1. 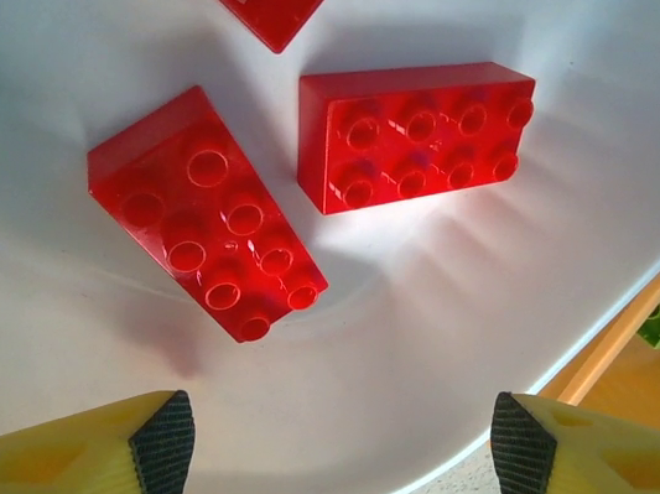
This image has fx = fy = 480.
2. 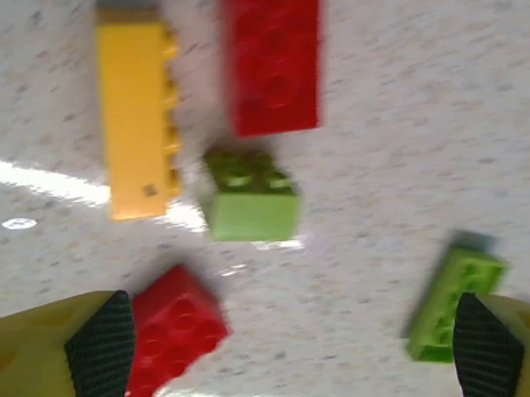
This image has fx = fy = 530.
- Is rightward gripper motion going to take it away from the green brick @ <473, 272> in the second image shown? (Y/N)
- N
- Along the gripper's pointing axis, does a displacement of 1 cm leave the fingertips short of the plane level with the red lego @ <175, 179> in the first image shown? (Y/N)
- Y
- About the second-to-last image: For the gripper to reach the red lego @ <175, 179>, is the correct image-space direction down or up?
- Up
